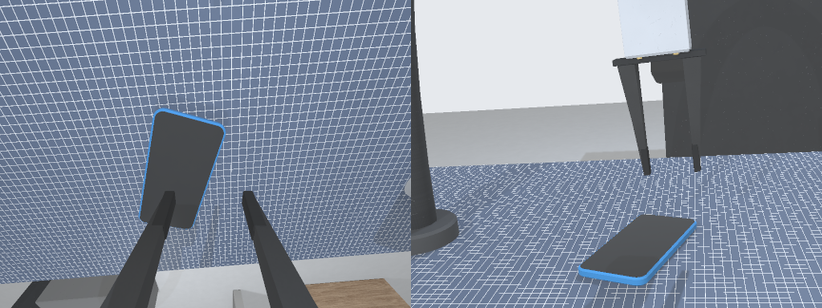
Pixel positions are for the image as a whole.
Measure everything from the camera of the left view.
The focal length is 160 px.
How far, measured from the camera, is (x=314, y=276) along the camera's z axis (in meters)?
1.39

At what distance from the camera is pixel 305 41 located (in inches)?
5.07

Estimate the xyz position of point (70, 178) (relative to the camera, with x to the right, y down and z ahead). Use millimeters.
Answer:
(-147, 27, 174)

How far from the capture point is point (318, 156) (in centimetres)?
17.5

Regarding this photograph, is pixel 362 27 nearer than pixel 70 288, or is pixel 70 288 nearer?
pixel 362 27

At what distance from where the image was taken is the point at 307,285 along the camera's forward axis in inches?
56.50

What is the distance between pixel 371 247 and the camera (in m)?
0.25

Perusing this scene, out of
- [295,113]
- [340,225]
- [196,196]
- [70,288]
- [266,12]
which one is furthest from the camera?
[70,288]

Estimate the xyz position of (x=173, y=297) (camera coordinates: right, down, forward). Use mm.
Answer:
(-295, 1300, 1449)

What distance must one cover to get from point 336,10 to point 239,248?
0.28 m

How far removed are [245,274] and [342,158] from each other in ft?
5.06

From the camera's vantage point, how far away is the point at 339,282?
1.44 m

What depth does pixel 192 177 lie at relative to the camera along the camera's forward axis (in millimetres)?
170

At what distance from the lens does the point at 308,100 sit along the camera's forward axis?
0.15 m

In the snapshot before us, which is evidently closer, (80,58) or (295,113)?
(80,58)

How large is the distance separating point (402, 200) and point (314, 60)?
22.8cm

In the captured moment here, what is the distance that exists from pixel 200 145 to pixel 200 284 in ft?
5.47

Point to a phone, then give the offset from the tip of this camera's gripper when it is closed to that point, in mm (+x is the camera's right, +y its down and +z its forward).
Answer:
[180,163], offset (-28, -18, 59)
